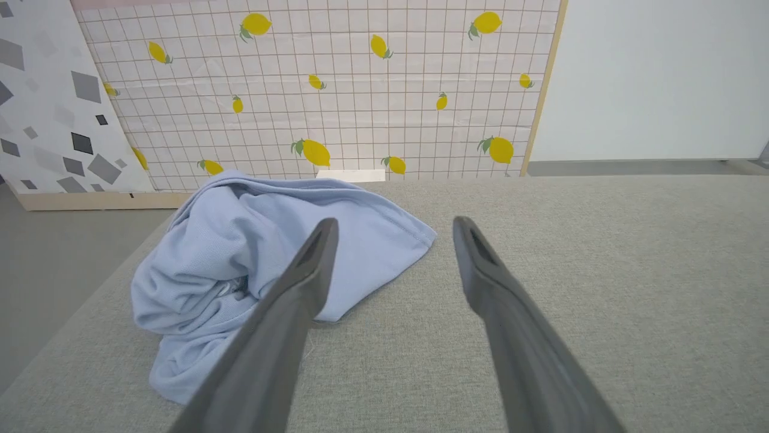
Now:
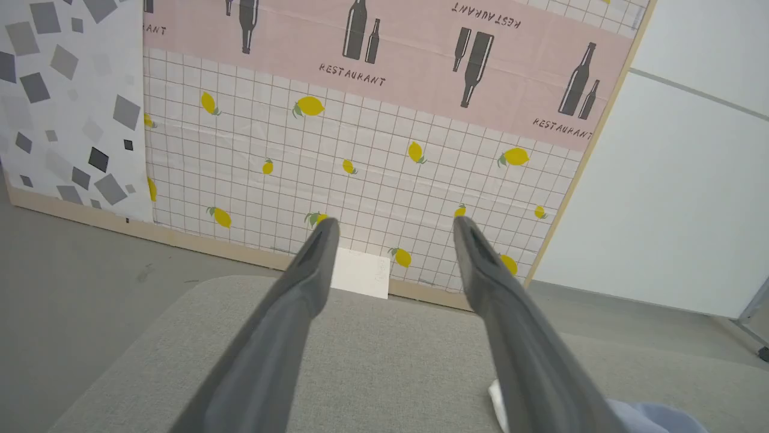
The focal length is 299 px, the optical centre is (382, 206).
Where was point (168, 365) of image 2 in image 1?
hidden
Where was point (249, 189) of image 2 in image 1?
[227, 133]
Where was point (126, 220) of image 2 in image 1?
[130, 195]
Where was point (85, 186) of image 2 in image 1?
[81, 173]
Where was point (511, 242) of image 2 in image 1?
[502, 122]
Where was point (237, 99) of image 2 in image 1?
[183, 39]
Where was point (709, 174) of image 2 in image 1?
out of view
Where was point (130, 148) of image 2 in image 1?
[104, 122]
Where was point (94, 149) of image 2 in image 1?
[73, 134]
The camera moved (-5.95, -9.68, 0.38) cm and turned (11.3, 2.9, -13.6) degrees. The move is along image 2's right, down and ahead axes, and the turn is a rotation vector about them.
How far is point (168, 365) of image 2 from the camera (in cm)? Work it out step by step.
Match in image 1: hidden, so can't triangulate
Depth by eye ~ 28.1 cm
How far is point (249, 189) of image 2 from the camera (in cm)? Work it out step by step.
Match in image 1: (227, 133)
Lens distortion: small
With the camera's turn undone = (227, 133) rotated by (-11.3, -2.9, 13.6) degrees = (229, 156)
Parallax in y = 156 - 189 = -33 px
Pixels from centre = 156 - 206 = -50 px
Depth = (focal length * move down - pixels from centre * move ahead) / parallax = (299 * (-9.68) - (-50) * 0.38) / (-33) = (-2894.32 - (-19)) / (-33) = -2875.32 / (-33) = 87.1 cm
